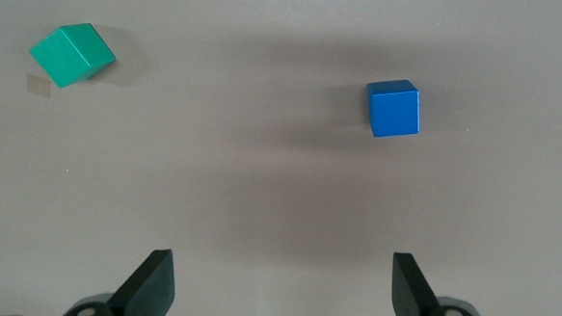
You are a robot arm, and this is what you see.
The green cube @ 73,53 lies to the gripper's left.
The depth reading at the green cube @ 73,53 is 387 mm.
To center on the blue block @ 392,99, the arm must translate right.
